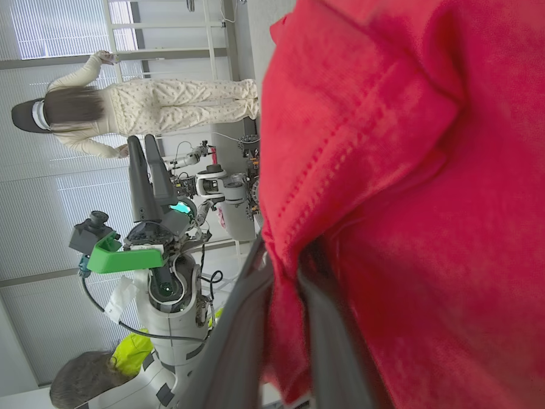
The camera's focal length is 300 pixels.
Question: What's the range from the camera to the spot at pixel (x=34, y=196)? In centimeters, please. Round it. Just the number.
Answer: 249

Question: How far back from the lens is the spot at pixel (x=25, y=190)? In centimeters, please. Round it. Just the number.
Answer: 247

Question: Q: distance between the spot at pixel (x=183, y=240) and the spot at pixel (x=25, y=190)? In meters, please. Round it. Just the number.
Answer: 2.90

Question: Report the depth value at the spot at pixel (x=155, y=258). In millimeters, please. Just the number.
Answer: 296

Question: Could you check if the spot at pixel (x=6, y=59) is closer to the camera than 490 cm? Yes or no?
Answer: Yes.

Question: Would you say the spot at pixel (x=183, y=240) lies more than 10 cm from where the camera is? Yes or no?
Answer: Yes.

